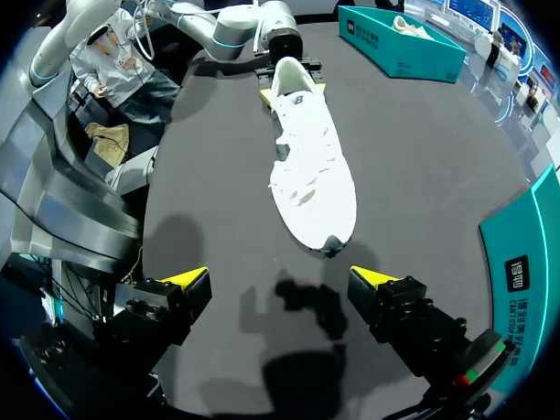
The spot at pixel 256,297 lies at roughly 24.0 centimeters from the camera.
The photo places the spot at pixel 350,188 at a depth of 20.9 centimeters.
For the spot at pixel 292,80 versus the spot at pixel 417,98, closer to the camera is the spot at pixel 292,80.
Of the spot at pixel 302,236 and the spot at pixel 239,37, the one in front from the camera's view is the spot at pixel 302,236.
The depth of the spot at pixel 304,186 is 21.4 centimeters.
